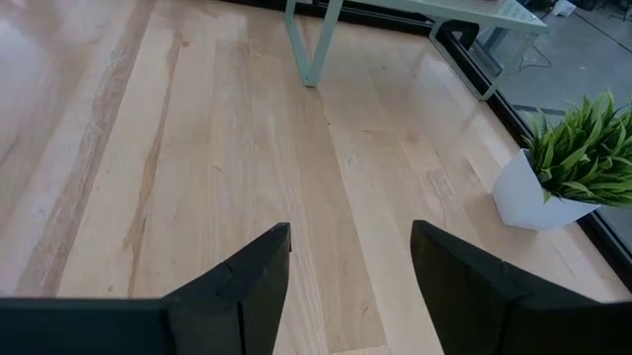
Q1. If the gripper were to line up with the small green potted plant at x=567, y=177, would it shift left or right?
A1. right

Q2. How far must I push the gripper forward so the fingertips line up with the small green potted plant at x=567, y=177?
A2. 175 mm

